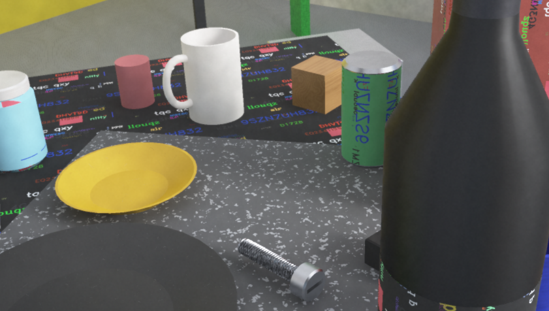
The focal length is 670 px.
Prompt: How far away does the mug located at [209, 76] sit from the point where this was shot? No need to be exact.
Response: 0.86 m.

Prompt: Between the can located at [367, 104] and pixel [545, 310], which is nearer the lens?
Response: Pixel [545, 310].

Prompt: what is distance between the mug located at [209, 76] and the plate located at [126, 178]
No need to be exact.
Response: 0.18 m.

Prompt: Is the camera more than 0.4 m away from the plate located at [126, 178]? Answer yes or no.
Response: Yes.

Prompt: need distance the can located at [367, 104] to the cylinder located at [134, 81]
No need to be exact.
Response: 0.36 m.

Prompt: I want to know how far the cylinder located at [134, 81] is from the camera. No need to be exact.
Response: 0.94 m.

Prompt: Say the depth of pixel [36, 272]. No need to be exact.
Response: 0.62 m.

